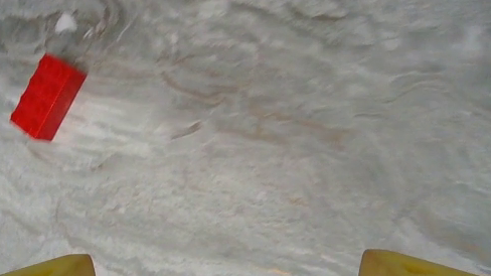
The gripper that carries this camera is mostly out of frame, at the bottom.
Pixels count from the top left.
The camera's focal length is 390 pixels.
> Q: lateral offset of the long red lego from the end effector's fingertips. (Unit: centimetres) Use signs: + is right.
-13.1
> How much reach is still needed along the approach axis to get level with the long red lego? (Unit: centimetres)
22.0
